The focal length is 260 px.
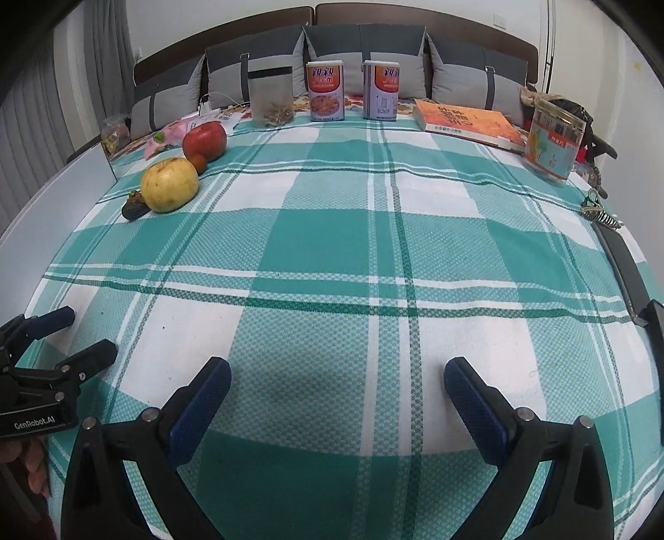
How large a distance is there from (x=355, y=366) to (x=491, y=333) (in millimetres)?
83

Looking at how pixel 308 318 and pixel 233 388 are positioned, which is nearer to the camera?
pixel 233 388

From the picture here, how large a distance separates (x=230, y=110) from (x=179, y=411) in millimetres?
1299

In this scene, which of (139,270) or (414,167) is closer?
(139,270)

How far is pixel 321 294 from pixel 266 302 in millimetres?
33

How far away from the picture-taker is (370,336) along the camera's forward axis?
13.3 centimetres

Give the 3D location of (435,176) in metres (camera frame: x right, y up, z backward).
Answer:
(0.108, 0.119, -0.245)

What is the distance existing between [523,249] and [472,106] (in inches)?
46.67

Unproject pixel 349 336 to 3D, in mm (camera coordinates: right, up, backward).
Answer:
(7, -27, -134)

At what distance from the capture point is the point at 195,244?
18.8cm

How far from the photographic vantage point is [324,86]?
33.4cm

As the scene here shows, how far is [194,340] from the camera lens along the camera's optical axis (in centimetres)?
13.3

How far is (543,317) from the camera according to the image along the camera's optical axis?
0.426ft

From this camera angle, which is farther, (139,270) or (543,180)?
(543,180)

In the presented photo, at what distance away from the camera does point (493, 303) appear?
14.1cm

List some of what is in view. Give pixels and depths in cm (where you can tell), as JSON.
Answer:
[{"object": "clear bag", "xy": [272, 96]}, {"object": "small orange-red fruit", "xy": [198, 163]}, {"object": "printed jar", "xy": [554, 139]}, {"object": "orange book", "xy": [467, 121], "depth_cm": 34.7}, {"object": "yellow apple", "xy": [169, 185], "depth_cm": 20.1}, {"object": "dark strap", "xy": [623, 266]}]

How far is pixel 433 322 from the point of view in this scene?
0.136 meters

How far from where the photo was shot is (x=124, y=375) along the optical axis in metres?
0.115
